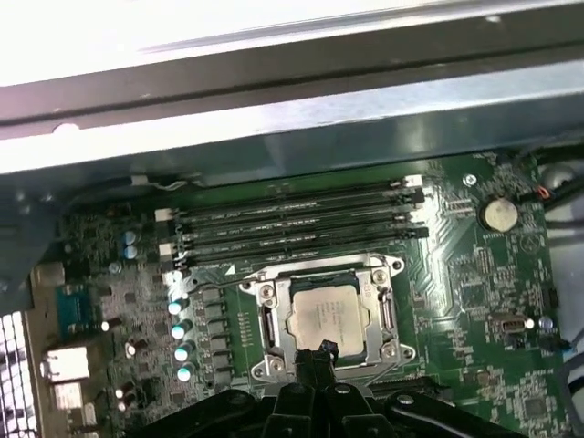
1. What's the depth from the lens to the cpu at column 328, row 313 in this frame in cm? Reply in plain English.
22 cm, roughly.
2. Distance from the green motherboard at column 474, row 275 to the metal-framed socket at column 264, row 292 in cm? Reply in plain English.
Somewhere around 13 cm.
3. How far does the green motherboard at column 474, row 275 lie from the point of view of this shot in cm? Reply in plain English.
About 23 cm.
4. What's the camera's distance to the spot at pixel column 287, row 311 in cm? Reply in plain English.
Approximately 22 cm.
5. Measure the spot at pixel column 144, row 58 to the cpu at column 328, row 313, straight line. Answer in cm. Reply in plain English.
Roughly 18 cm.
